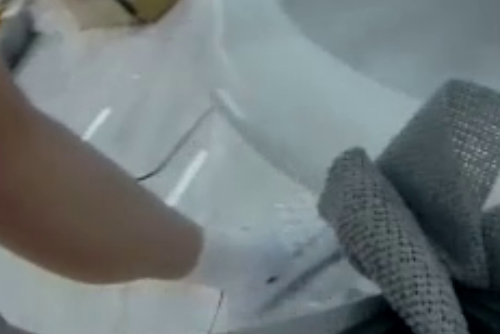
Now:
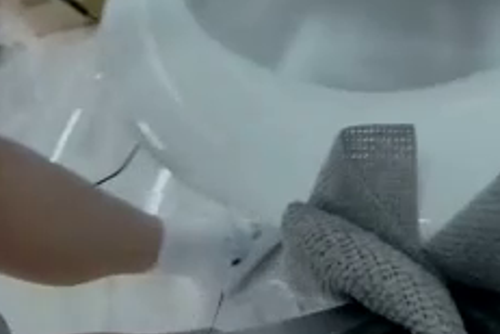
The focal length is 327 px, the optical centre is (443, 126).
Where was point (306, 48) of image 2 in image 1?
[377, 70]
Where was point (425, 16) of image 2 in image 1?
[496, 51]
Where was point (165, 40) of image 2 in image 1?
[260, 40]
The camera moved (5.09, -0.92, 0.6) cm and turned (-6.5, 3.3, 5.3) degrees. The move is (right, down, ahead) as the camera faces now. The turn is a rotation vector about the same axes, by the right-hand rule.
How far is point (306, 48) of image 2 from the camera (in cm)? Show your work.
In image 1: (377, 70)
Lens distortion: too large to triangulate
Depth by eye ≈ 35.5 cm
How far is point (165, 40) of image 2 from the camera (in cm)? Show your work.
In image 1: (260, 40)
Lens distortion: too large to triangulate
Depth by eye ≈ 18.7 cm
